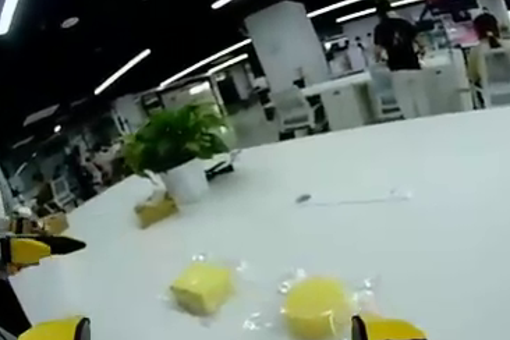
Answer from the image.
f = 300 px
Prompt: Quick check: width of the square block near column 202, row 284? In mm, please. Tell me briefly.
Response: 91 millimeters wide.

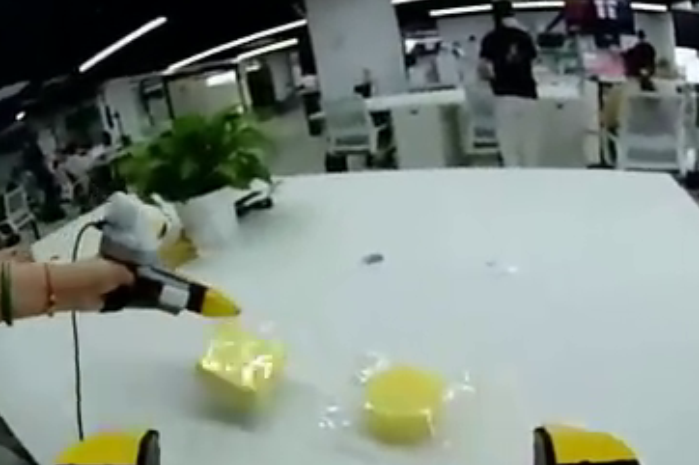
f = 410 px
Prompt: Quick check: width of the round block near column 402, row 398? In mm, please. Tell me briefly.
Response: 75 millimeters wide.

